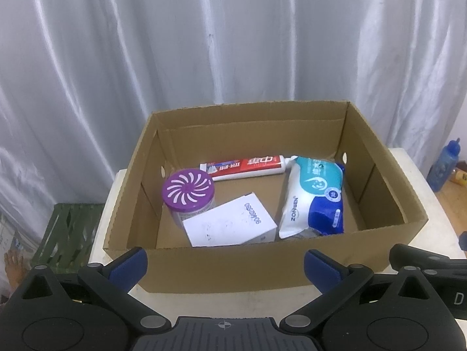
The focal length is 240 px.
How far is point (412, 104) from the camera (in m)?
0.37
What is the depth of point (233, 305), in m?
0.26
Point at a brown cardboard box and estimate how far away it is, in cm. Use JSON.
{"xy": [383, 213], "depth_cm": 24.8}
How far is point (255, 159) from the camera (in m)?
0.37
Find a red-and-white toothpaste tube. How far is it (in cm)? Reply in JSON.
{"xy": [265, 166], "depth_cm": 35.9}
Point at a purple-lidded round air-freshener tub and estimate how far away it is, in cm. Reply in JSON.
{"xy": [187, 192], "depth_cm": 29.5}
